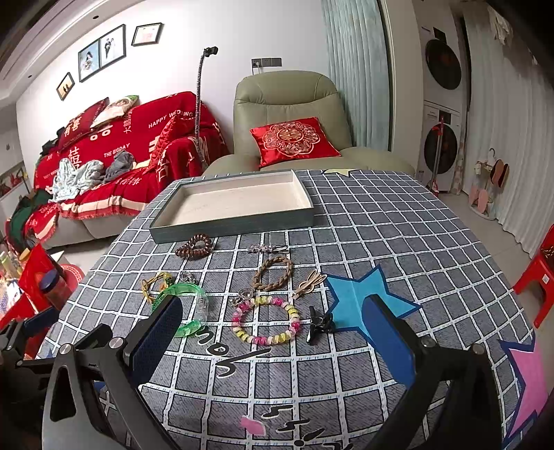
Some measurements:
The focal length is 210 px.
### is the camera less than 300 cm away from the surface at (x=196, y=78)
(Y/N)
Y.

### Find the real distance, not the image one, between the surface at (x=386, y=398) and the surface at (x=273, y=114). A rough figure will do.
Straight line: 143 cm.

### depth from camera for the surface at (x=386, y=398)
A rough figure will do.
The depth is 13 cm.

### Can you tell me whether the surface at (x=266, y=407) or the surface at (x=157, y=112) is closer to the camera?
The surface at (x=266, y=407) is nearer the lens.

